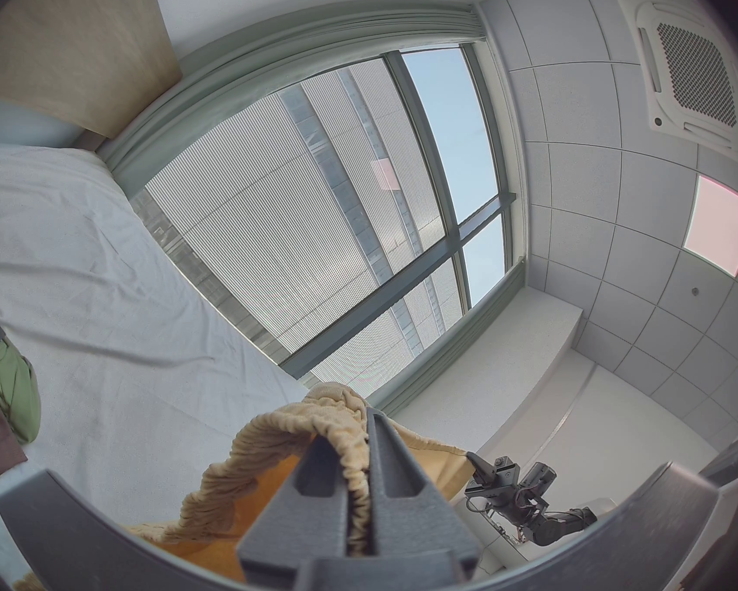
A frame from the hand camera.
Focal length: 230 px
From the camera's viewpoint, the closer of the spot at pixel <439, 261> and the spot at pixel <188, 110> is the spot at pixel <188, 110>.
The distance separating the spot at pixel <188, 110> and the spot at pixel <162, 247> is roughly 2.1 feet.
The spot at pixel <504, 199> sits 6.5 feet from the camera.
